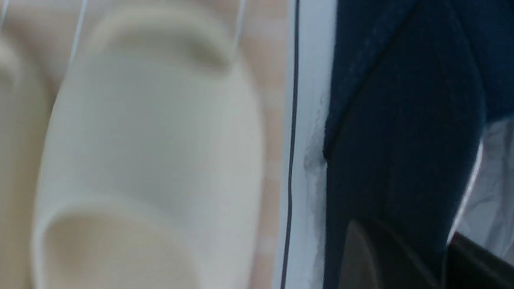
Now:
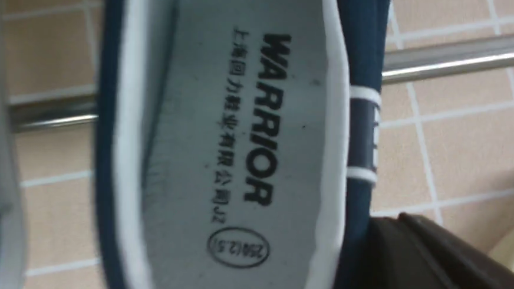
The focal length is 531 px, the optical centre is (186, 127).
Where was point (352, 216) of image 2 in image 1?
moved
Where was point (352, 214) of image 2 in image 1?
moved
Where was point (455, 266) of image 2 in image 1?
on the gripper
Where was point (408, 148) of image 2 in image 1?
out of view
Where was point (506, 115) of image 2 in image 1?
out of view
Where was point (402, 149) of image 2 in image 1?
out of view
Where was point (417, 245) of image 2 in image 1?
on the gripper
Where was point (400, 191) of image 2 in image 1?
out of view
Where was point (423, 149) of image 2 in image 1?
out of view
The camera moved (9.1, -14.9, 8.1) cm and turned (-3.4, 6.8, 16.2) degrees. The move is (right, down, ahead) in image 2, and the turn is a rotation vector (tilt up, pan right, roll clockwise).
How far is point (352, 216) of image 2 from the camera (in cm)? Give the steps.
Match in image 1: it moved, so can't triangulate
Depth ≈ 10.1 cm
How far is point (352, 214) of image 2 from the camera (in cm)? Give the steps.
Match in image 1: it moved, so can't triangulate
Depth ≈ 10.2 cm
